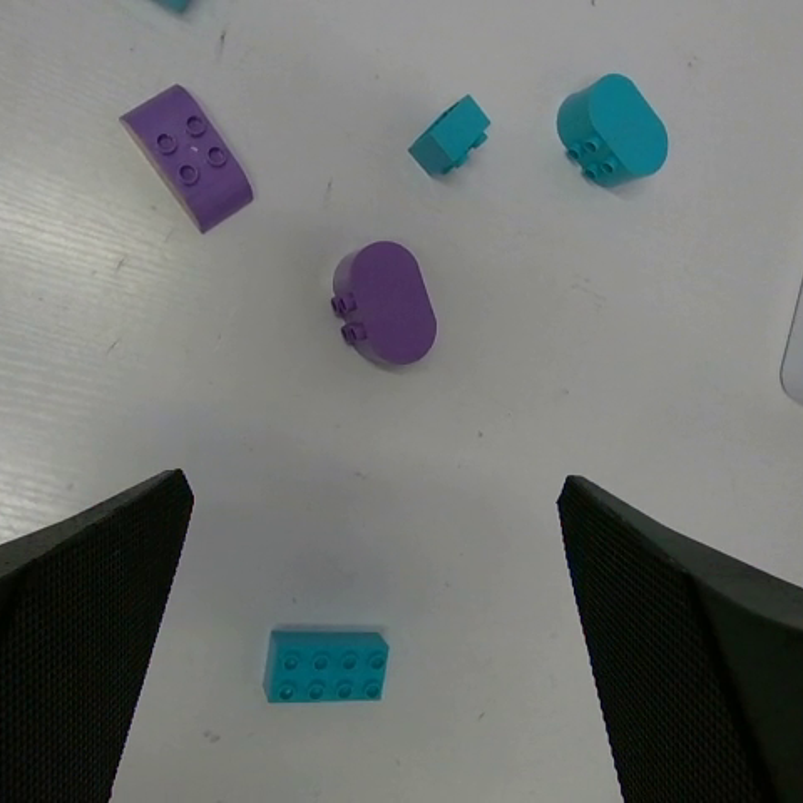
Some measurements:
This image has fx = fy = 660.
Input: If your eyes travel down the frame, which of the purple curved brick located at <191, 158> or the teal brick located at <325, 663> is the final one they meet?
Output: The teal brick
Input: If the purple curved brick located at <191, 158> had been mistakenly moved to exactly where the teal brick located at <325, 663> is, which way would it need to go back in the image, right or left?
Output: Left
Input: If this image were rotated 180 degrees, which side of the gripper would the purple curved brick located at <191, 158> be on, left or right?
Output: Right
